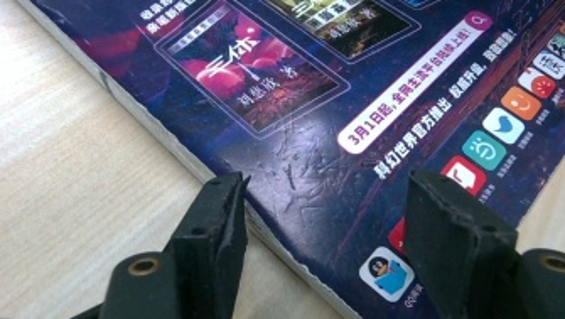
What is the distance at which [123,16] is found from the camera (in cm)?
13.7

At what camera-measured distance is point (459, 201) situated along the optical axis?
75 millimetres

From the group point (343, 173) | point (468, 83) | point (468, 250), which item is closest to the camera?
point (468, 250)

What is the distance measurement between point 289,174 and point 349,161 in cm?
2.1

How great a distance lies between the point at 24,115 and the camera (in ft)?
0.436

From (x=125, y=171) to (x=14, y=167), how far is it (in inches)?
1.40

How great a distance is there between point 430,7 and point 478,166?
0.080 meters

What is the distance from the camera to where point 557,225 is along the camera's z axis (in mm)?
122

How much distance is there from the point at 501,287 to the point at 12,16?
195mm

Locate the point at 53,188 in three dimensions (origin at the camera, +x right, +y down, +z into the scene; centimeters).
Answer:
(-7.4, 0.9, 12.0)

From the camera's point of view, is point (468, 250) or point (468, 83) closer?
point (468, 250)

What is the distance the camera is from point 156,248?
0.112 metres

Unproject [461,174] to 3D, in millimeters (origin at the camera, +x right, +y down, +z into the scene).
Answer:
(60, 5, 119)

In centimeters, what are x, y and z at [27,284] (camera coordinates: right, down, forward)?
(-7.3, 3.6, 10.5)

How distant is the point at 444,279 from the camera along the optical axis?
72 millimetres

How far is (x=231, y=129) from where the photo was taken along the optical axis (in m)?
0.118

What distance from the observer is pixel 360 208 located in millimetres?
100

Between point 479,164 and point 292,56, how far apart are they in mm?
78

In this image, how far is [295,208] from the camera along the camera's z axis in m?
0.108

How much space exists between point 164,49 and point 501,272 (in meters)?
0.117

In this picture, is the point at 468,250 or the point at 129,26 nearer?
the point at 468,250

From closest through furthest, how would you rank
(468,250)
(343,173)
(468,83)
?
(468,250) < (343,173) < (468,83)

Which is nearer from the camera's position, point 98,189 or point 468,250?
point 468,250
